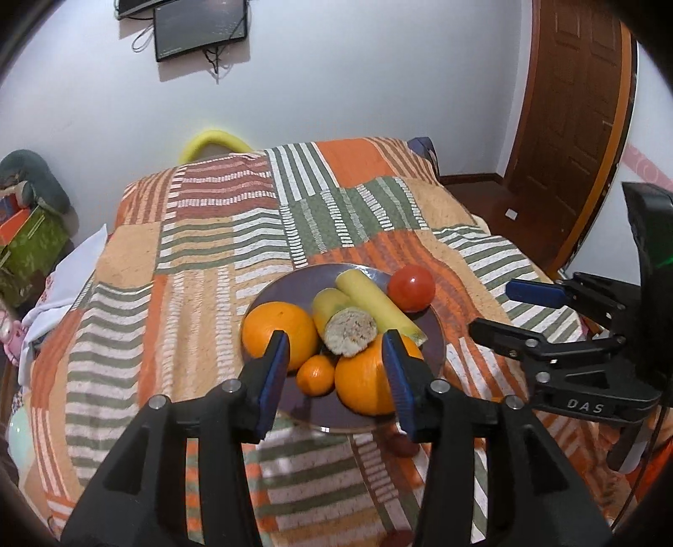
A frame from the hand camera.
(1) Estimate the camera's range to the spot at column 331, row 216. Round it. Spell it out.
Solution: Thirty-eight centimetres
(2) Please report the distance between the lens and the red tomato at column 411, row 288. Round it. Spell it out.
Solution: Twenty-four centimetres
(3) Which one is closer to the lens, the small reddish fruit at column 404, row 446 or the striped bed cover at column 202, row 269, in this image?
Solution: The small reddish fruit
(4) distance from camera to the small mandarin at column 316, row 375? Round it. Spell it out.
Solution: Eighteen centimetres
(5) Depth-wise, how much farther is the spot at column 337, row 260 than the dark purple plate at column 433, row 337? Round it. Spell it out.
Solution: Ten centimetres
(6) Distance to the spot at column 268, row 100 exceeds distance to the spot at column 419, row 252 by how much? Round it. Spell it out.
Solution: Sixty-three centimetres
